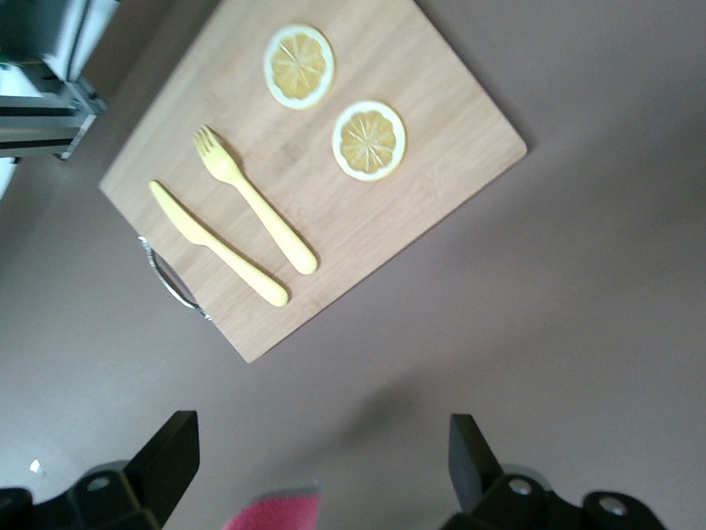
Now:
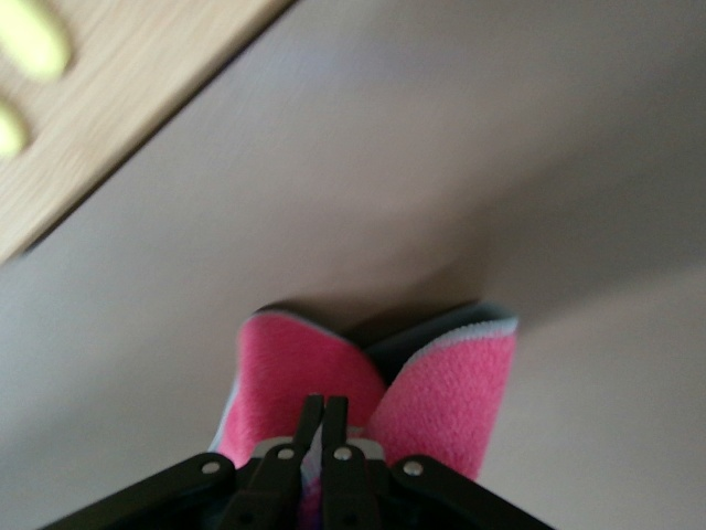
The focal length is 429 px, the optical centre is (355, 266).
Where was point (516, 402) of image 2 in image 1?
[556, 445]
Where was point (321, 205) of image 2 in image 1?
[430, 328]
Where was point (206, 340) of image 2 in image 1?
[361, 405]
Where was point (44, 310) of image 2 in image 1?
[266, 387]
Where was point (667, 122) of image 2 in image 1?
[603, 285]
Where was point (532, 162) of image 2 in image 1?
[538, 305]
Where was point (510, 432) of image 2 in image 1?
[555, 468]
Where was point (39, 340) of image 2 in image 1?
[258, 405]
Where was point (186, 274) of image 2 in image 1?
[353, 365]
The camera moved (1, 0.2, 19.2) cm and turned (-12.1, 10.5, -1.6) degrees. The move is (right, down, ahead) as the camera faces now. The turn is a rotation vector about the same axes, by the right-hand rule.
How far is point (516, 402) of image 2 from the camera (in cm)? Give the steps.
Match in image 1: (556, 445)
Lens distortion: small
Corrected for the turn = (556, 445) rotated by (12.1, -10.5, 1.6) degrees = (455, 342)
Shift in x = 455 - 516 = -61 px
Pixels from centre = 455 - 355 = 100 px
Depth = (focal length · move right - pixels from centre · move ahead) / shift = (429 · 1 - 100 · 19.2) / (-61) = (429 - 1920) / (-61) = -1491 / (-61) = 24.4 cm
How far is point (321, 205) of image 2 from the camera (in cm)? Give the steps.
Match in image 1: (430, 328)
Lens distortion: small
Corrected for the turn = (430, 328) rotated by (12.1, -10.5, 1.6) degrees = (350, 237)
Shift in y = 237 - 205 = 32 px
Pixels from centre = 237 - 266 = -29 px
Depth = (focal length · move down - pixels from centre · move ahead) / shift = (429 · 0.2 - (-29) · 19.2) / 32 = (85.8 - (-556.8)) / 32 = 642.6 / 32 = 20.1 cm
